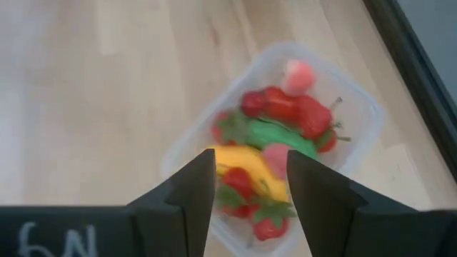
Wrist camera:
The width across the produce at x=298, y=81 works out to 26 millimeters.
From the image, the width of the strawberry at x=253, y=99 is estimated at 22 millimeters.
